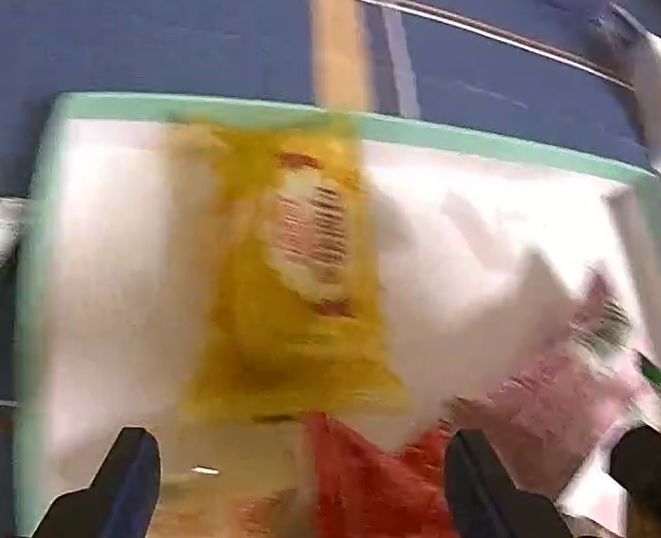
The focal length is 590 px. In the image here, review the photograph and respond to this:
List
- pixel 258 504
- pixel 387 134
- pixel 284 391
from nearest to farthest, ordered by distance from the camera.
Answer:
pixel 258 504, pixel 284 391, pixel 387 134

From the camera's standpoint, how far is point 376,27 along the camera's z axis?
29.4 centimetres

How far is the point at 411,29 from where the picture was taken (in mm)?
303

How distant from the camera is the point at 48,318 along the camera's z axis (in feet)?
0.562

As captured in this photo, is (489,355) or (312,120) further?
(489,355)

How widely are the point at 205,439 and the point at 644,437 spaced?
0.445ft

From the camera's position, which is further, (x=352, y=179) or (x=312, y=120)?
(x=312, y=120)

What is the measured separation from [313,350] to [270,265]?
28 mm

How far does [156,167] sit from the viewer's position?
21.3cm

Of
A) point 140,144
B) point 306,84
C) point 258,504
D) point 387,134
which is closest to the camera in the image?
point 258,504

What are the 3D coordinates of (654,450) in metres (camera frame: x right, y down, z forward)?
(0.089, 0.048, 0.136)

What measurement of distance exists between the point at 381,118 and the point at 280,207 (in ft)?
0.249

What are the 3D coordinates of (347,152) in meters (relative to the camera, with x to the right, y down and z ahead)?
(0.006, -0.039, 0.192)

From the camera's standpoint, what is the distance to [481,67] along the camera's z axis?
31.1 centimetres

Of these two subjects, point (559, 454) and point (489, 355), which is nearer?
point (559, 454)

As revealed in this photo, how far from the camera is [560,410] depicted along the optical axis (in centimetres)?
19.2

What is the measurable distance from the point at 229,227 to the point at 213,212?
0.038m

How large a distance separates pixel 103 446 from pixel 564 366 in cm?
16.4

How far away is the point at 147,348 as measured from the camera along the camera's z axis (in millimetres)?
187

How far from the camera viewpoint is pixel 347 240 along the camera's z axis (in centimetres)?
18.2

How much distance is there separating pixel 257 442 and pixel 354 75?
17.8cm

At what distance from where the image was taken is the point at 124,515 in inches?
3.25

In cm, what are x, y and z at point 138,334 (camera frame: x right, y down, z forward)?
(-6.5, 2.2, 18.8)
